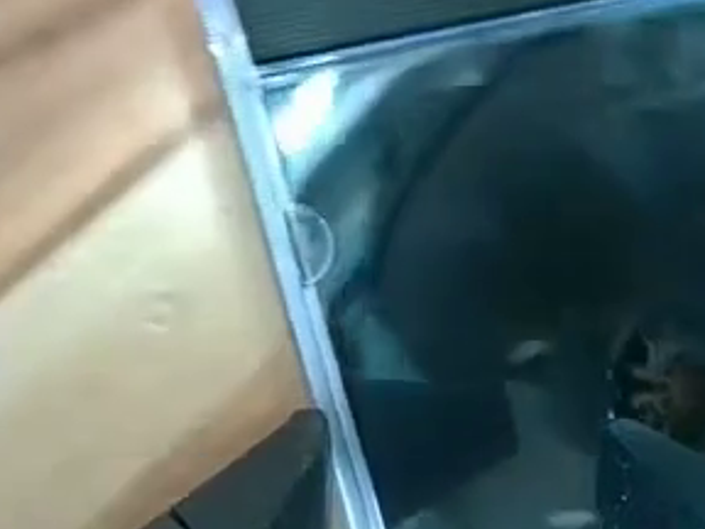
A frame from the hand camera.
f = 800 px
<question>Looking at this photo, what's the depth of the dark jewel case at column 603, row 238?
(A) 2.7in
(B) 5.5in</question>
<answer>(B) 5.5in</answer>
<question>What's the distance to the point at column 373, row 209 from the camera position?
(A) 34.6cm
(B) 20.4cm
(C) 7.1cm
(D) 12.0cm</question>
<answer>(D) 12.0cm</answer>
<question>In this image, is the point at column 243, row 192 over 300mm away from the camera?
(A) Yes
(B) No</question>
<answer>(B) No</answer>
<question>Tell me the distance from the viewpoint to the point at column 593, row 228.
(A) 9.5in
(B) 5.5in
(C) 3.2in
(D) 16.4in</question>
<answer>(B) 5.5in</answer>
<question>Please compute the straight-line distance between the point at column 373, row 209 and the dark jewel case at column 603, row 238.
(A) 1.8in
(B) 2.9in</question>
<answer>(A) 1.8in</answer>
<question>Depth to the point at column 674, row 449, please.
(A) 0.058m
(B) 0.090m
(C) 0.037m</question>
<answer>(B) 0.090m</answer>
